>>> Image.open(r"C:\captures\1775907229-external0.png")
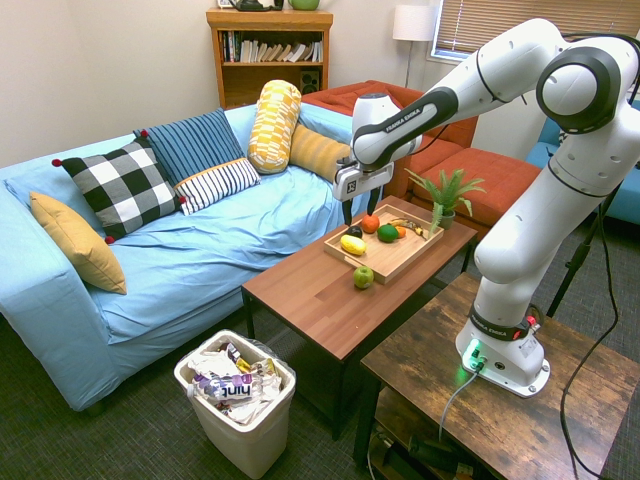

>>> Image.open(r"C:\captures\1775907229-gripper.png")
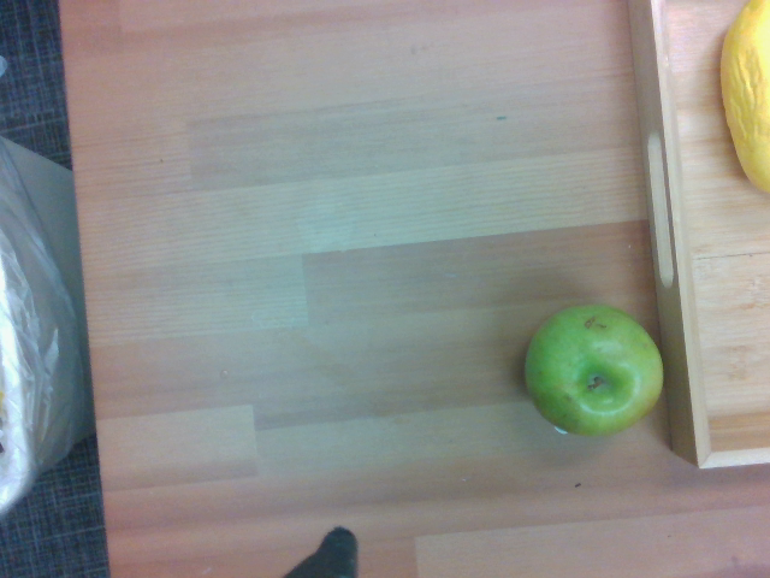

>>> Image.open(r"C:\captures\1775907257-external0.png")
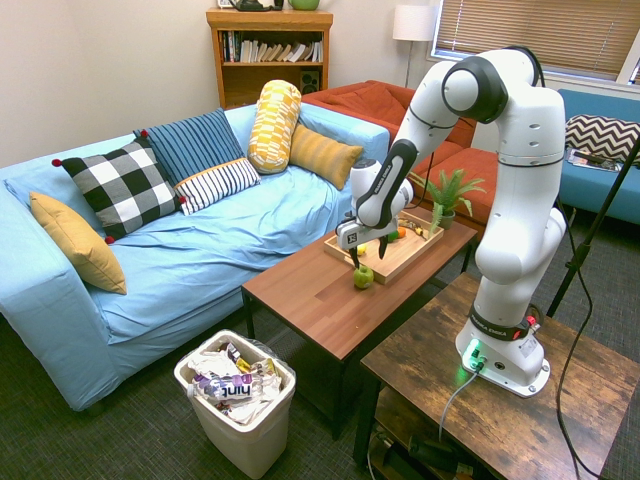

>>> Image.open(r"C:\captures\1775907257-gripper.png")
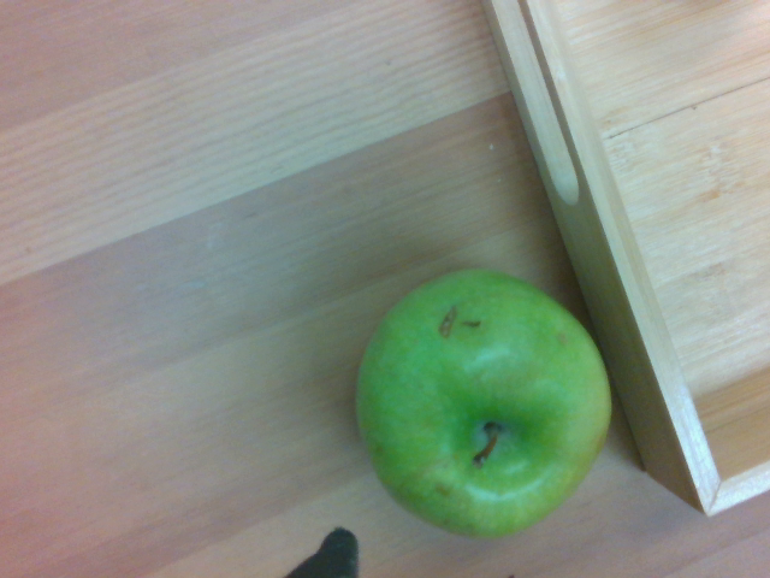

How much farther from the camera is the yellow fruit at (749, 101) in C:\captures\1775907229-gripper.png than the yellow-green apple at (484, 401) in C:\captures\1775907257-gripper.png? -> 9.1 inches
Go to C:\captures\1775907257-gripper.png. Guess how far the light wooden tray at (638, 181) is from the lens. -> Roughly 9.7 inches
